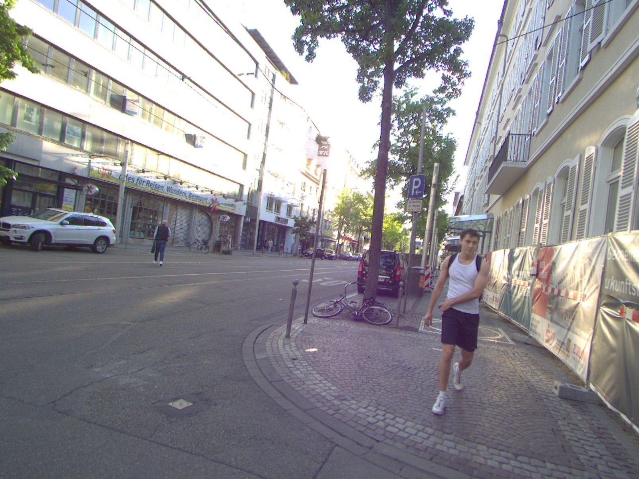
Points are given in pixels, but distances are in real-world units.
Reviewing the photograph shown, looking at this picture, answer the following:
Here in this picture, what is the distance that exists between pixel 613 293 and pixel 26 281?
10.6 m

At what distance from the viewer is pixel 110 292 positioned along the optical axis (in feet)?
28.3

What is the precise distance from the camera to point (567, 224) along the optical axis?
812 cm

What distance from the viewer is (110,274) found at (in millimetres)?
11336

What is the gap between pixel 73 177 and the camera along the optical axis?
23674 millimetres

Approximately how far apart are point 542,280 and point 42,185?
23.1 meters

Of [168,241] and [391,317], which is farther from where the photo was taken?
[168,241]

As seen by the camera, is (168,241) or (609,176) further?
(168,241)

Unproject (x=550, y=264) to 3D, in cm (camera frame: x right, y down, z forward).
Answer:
(426, 44, 704)

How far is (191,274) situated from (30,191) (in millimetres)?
15389

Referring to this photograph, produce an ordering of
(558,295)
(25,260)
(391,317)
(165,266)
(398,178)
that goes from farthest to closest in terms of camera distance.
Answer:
(398,178) > (165,266) > (25,260) > (391,317) > (558,295)

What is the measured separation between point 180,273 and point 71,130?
14337mm

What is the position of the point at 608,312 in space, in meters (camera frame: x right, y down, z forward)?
(3.26, 0.79, 4.28)

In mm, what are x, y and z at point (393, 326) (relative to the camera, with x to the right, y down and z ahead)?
(1582, 1802, 8343)

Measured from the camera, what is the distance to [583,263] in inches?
213

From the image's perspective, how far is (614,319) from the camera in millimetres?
4111

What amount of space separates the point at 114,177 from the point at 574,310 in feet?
86.9

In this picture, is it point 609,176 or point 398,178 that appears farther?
point 398,178

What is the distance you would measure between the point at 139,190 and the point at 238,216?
14.7 meters

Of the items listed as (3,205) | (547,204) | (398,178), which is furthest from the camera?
(398,178)

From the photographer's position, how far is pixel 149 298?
27.7ft

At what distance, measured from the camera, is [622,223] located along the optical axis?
18.2 feet

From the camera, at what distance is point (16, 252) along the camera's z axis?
1544 cm
